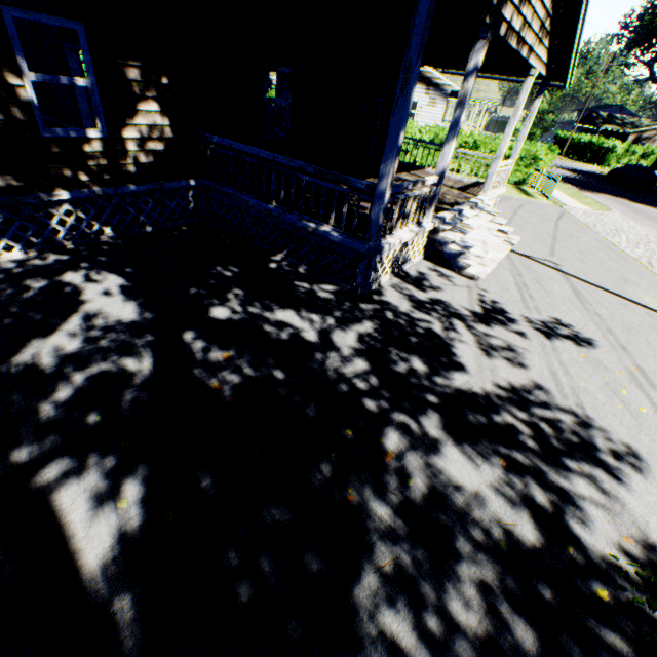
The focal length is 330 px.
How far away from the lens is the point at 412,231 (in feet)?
22.9

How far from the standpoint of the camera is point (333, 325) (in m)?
5.66

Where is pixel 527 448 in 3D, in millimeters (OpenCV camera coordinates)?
(2487, 1497, 4113)

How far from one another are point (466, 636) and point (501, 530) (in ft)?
3.38

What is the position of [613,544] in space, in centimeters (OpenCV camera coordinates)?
(285, 216, 329)

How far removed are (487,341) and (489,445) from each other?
2.40m

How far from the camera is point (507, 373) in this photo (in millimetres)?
5281

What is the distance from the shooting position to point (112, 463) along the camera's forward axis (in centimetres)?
324

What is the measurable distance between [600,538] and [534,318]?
14.9ft

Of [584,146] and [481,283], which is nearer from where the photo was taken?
[481,283]

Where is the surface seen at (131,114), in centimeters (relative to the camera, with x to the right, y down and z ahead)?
(-379, -413, 634)

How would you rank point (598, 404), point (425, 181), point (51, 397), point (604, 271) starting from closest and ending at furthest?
point (51, 397), point (598, 404), point (425, 181), point (604, 271)

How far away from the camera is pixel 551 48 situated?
9391mm

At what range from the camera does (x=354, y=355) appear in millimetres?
5098

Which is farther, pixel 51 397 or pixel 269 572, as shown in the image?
pixel 51 397

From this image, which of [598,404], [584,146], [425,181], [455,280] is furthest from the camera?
[584,146]

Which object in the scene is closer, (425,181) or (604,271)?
(425,181)

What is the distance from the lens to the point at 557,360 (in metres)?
5.76

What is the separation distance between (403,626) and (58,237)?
8052mm

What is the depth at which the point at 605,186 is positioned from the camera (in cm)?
2733

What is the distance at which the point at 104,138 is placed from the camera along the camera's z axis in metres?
6.16

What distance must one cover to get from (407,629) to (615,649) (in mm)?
1697

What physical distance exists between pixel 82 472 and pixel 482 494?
404 centimetres
